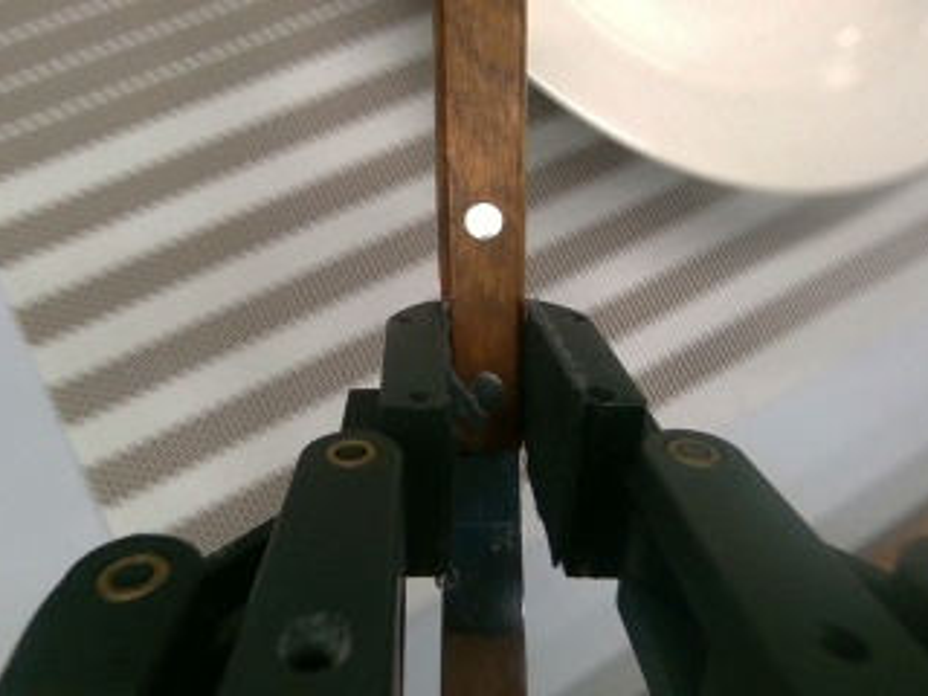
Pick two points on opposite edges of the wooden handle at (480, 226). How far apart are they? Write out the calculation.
Real size ≈ 1.3 cm
Edges: (442, 226), (523, 226)
Size in pixels = 523 − 442 = 81 px
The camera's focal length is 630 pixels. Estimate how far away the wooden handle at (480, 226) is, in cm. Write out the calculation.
Distance from the camera = focal length × real size / size in pixels = 630 × 1.3 / 81 = 10.1 cm
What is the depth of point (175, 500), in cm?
16.0
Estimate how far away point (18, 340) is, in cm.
16.0
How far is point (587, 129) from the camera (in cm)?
19.1
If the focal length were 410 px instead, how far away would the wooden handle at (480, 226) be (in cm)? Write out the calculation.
Distance from the camera = focal length × real size / size in pixels = 410 × 1.3 / 81 = 6.6 cm
